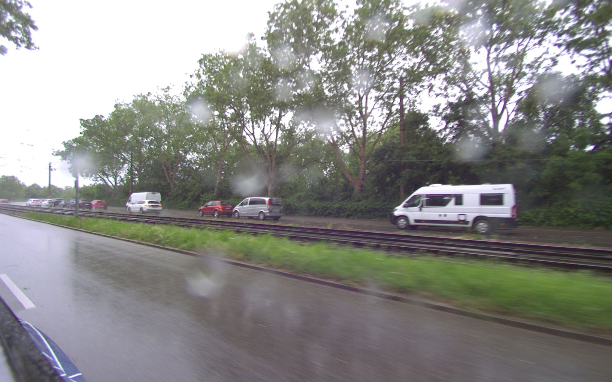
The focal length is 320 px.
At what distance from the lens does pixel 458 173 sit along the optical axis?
22.7m

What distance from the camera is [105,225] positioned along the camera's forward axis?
13.8 meters

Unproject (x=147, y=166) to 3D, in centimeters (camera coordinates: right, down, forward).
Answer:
(-2453, -355, 5084)

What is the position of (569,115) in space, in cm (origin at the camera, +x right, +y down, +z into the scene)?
(2435, -660, 2883)

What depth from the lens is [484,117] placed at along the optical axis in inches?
883

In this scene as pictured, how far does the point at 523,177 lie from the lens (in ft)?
65.4

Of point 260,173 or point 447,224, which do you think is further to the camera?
point 260,173

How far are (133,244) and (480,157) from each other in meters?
21.1

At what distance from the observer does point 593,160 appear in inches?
713

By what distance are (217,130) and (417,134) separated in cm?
2301

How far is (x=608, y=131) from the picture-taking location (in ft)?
58.6

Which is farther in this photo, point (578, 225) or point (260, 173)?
point (260, 173)

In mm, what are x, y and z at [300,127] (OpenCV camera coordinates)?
(-99, -8342, 43357)

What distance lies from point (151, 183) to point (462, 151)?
42057mm

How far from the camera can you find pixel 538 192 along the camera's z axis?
774 inches

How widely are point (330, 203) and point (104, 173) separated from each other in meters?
50.4

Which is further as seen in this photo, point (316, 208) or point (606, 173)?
point (316, 208)

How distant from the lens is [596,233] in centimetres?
1790

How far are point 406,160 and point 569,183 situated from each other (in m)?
9.70

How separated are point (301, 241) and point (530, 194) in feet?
55.4

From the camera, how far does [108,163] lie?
52.4 metres

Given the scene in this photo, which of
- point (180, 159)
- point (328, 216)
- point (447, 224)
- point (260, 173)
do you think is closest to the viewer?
point (447, 224)

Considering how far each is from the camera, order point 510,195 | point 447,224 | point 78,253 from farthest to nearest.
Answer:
point 447,224 → point 510,195 → point 78,253
